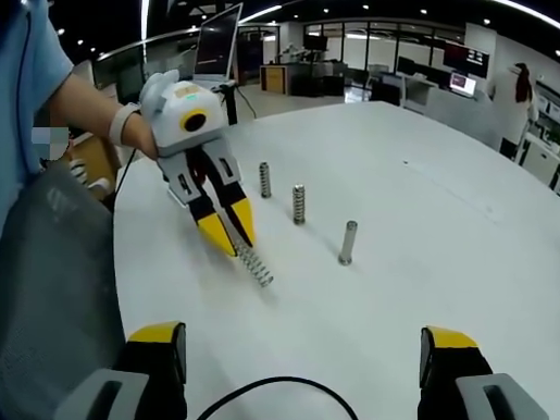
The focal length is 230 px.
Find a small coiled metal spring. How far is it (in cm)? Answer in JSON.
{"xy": [253, 264], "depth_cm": 21.6}
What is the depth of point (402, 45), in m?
3.967
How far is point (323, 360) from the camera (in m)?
0.184
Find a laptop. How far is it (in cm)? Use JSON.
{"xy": [215, 39], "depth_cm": 49.4}
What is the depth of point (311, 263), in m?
0.267
